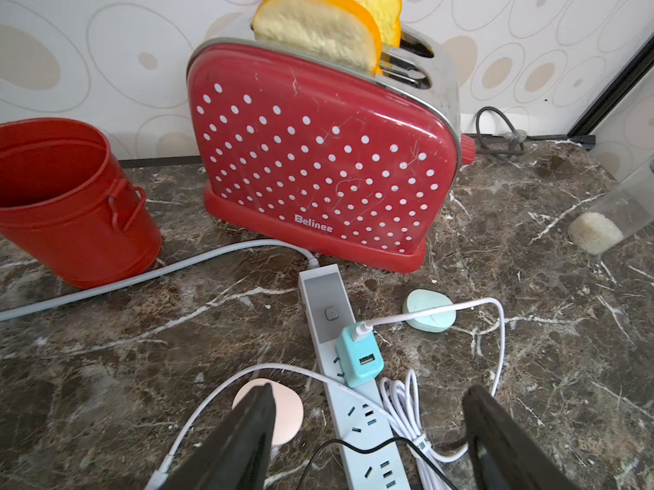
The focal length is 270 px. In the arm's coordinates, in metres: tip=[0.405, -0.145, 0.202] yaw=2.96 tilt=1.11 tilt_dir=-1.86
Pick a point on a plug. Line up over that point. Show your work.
Plug: at (357, 353)
Spot straight below the gripper: (324, 437)
Offset right in the picture ≈ 0.016 m
Offset up in the picture ≈ 0.049 m
Picture right, in the arm's axes = (cos(yaw), sin(yaw)) = (cos(2.96), sin(2.96)) = (-0.984, 0.181)
Picture up, in the arm's axes = (-sin(yaw), cos(yaw)) = (-0.181, -0.984)
Move = offset right × picture right + offset up × picture up = 0.016 × (-0.984, 0.181) + 0.049 × (-0.181, -0.984) = (-0.025, -0.045) m
Goal = tip + move = (0.405, -0.145) + (-0.025, -0.045) = (0.380, -0.190) m
Distance to move = √((-0.025)² + (-0.045)²) = 0.051 m
Lined up already (within 0.02 m)? 0.051 ≥ 0.02, so no
